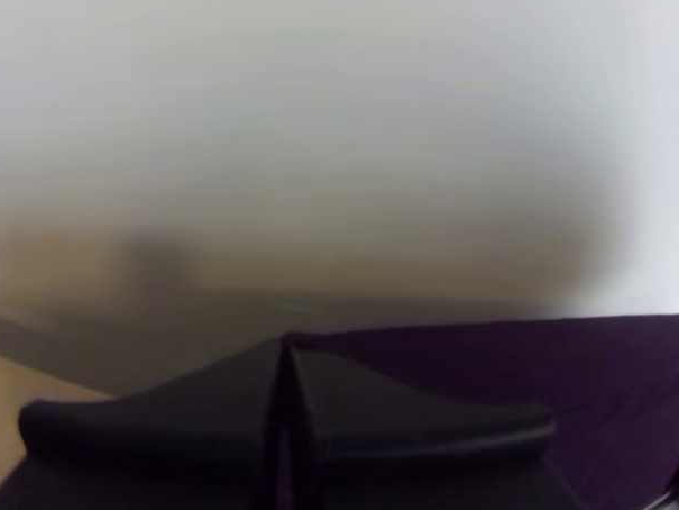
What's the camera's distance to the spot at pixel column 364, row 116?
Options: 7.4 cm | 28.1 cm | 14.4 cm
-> 28.1 cm
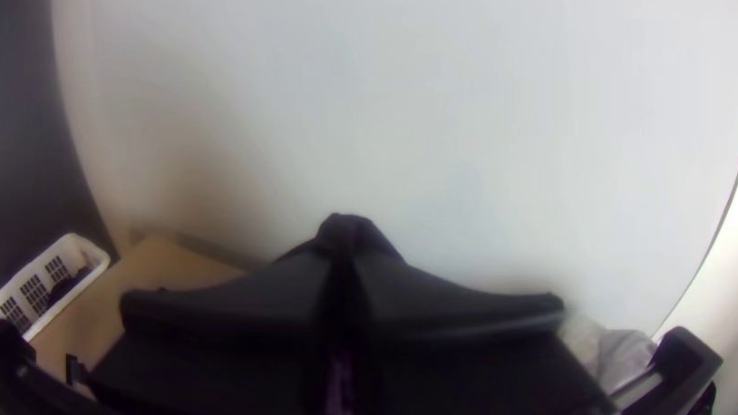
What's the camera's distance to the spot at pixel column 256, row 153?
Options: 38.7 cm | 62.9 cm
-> 62.9 cm
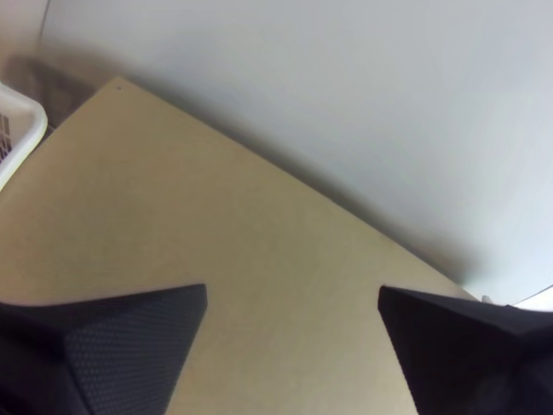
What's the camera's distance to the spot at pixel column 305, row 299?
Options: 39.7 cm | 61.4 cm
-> 39.7 cm
